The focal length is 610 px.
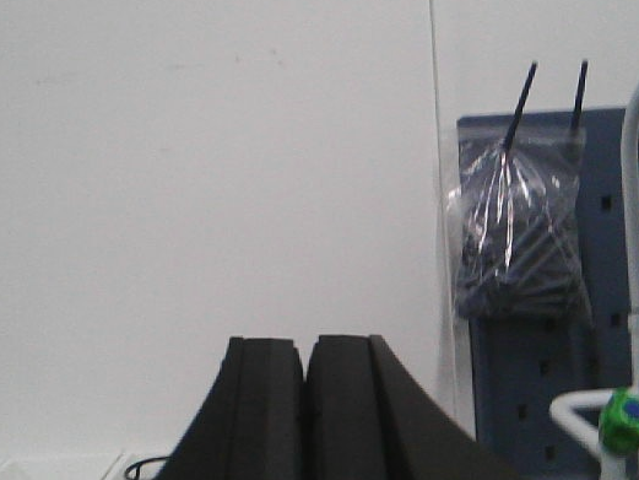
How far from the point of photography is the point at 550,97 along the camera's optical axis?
88.7cm

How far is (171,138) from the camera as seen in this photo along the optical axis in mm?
865

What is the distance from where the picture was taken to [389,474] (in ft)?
0.269

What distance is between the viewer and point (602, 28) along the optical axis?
893mm

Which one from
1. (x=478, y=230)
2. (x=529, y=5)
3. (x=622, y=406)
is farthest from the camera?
(x=529, y=5)

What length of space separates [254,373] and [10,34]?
0.921 metres

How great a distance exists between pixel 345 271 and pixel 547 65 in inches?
16.53

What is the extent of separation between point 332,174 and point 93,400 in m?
0.466

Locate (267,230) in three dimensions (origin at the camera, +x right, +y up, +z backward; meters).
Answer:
(-0.074, 0.014, -0.874)

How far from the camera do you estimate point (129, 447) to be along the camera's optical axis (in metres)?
0.866

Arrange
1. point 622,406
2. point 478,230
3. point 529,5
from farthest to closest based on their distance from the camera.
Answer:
point 529,5
point 478,230
point 622,406

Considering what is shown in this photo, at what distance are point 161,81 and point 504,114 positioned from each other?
49.3 centimetres

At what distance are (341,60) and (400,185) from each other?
0.660 feet

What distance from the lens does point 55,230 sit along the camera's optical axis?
2.815 ft

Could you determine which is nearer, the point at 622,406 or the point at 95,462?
the point at 622,406

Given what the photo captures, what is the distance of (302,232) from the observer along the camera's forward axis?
0.876 meters

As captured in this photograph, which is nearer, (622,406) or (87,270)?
(622,406)

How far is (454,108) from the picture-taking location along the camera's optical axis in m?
0.883

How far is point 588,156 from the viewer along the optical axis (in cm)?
85.7

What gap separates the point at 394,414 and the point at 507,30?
0.901m

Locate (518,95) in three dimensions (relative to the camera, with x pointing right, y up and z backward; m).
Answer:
(0.288, 0.210, -0.886)

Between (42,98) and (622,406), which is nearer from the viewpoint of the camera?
(622,406)

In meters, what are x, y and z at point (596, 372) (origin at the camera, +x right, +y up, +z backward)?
(0.381, -0.182, -0.863)
